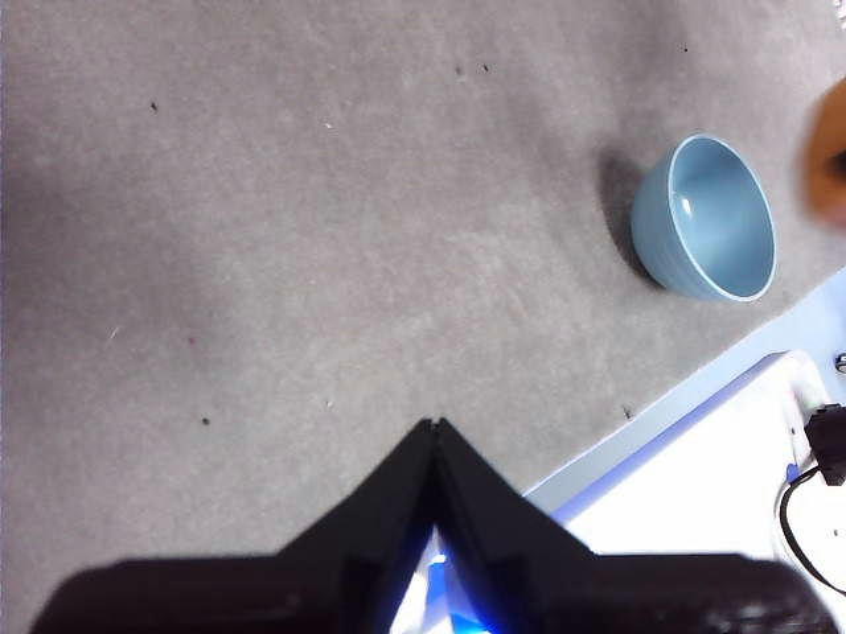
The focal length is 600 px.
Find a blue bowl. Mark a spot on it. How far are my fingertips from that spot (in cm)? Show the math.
Where the fingertips would meet: at (437, 462), depth ≈ 12.3 cm
Blue bowl: at (703, 234), depth ≈ 47.6 cm
Ahead = object depth - fingertip depth = 47.6 - 12.3 = 35.3 cm
Right of the fingertips ≈ 21.3 cm
Down from the fingertips ≈ -9.6 cm
Straight-line distance = sqrt(ahead^2 + right^2 + down^2) = sqrt(35.3^2 + 21.3^2 + (-9.6)^2) = 42.3 cm
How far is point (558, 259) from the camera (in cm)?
40.0
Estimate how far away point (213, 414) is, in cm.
26.5
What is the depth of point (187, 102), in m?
0.289
